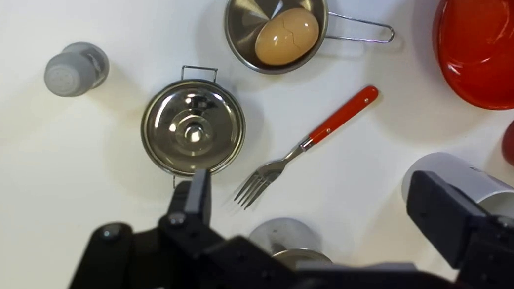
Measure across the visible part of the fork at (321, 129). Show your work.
Real size ≈ 19.5 cm
Edge pixels: (236, 201), (373, 86)
Apparent size = √((373 - 236)² + (201 - 86)²) = 179 px
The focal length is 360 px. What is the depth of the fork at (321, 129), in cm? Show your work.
Depth = focal length × real size / apparent size = 360 × 19.5 / 179 = 39.2 cm
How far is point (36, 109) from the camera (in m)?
0.36
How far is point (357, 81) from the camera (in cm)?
38.5
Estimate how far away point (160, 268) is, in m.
0.11
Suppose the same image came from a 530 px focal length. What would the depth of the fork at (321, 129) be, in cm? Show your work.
Depth = focal length × real size / apparent size = 530 × 19.5 / 179 = 57.7 cm
